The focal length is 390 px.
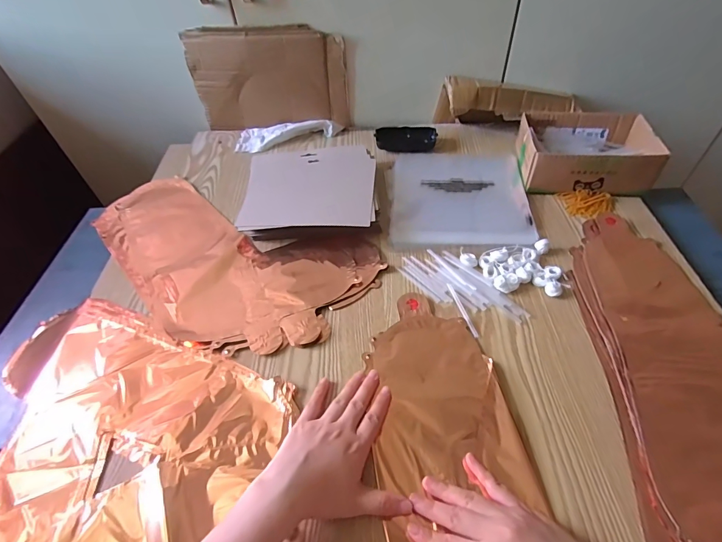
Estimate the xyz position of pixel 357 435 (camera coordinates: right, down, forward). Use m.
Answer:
(-0.003, 0.158, 0.373)

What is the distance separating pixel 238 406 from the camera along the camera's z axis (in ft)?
1.365

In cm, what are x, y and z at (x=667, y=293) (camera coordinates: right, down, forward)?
(37.2, 2.8, 47.2)

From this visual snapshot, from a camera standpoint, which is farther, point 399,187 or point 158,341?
point 399,187

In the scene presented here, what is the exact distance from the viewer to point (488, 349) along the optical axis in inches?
17.50

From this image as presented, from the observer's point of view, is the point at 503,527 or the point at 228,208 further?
the point at 228,208

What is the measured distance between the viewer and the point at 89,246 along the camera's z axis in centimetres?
63.0

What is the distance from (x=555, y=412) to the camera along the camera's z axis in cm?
39.9

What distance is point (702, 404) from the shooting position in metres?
0.384

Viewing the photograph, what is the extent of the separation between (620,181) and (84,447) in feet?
2.514

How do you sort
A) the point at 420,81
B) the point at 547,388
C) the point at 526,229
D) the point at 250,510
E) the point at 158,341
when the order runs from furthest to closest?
1. the point at 420,81
2. the point at 526,229
3. the point at 158,341
4. the point at 547,388
5. the point at 250,510

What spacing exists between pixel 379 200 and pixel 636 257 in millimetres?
365

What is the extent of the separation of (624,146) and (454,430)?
556mm

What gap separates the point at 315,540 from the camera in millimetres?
338

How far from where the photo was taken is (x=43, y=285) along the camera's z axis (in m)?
0.571

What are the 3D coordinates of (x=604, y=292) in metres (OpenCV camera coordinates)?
(0.303, 0.027, 0.484)

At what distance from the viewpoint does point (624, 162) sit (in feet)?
1.856

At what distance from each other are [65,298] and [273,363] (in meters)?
0.365

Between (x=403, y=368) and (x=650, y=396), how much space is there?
0.251m

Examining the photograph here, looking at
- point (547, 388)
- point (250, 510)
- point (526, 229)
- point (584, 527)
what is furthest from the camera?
point (526, 229)

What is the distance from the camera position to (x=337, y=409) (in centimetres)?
39.4

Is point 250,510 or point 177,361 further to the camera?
point 177,361

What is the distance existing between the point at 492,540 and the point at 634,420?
0.200 m
